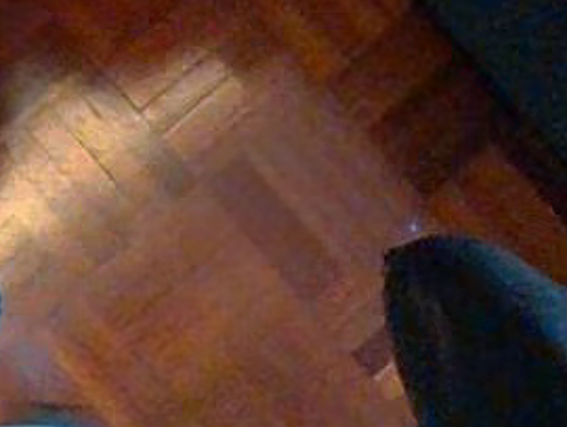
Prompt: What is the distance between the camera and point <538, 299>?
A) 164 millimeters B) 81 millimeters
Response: B)

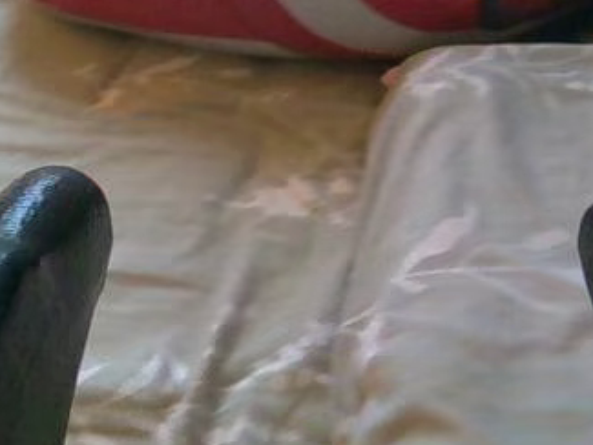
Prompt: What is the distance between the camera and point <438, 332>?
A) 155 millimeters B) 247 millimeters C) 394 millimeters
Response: C)

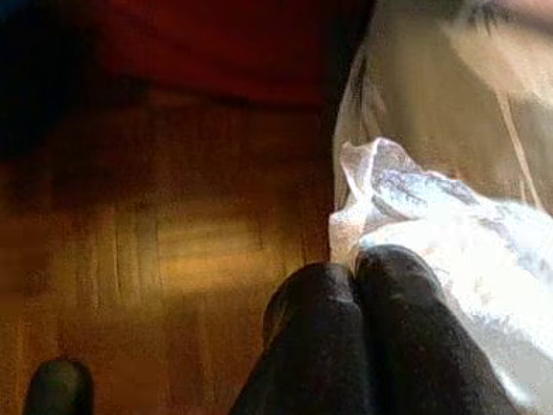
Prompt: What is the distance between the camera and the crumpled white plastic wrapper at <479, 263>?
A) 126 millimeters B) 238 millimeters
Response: A)

